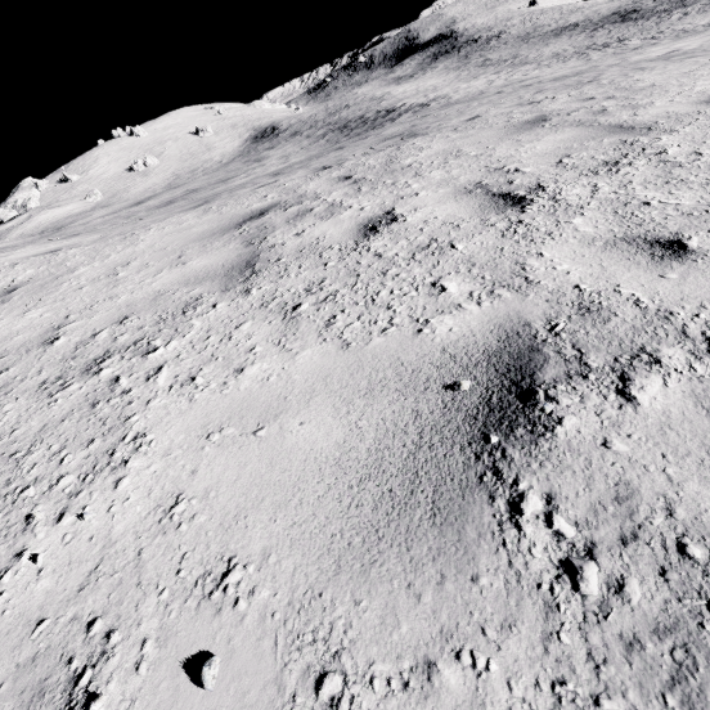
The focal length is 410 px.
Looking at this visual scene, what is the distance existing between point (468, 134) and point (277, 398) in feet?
19.4

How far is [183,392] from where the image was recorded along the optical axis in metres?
2.00

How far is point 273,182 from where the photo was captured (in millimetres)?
6989

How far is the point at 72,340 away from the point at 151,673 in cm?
255

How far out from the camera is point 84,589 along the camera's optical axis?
4.01ft

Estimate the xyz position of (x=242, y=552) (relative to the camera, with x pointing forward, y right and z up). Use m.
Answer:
(1.22, -0.34, -0.58)

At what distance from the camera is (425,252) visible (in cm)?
277

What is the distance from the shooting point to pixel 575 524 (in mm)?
1087

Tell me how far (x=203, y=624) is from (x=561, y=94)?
31.0ft

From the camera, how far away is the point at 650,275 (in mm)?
1958

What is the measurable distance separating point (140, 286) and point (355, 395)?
2.74 meters

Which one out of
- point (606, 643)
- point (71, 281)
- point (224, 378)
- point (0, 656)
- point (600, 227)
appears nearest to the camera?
point (606, 643)

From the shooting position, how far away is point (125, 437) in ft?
5.90

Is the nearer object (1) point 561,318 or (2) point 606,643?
(2) point 606,643

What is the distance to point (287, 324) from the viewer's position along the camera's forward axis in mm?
2349

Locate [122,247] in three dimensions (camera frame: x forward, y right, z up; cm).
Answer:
(495, -285, 132)

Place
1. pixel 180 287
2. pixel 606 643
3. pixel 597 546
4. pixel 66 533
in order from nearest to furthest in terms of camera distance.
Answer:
pixel 606 643 < pixel 597 546 < pixel 66 533 < pixel 180 287

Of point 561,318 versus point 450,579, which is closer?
point 450,579

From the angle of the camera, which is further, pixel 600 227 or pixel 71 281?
pixel 71 281

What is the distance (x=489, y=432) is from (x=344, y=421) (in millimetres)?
529

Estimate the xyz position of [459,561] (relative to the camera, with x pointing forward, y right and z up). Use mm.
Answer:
(1069, 267, -528)

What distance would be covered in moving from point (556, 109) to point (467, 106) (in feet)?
25.8

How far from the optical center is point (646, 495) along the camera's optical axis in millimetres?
1111
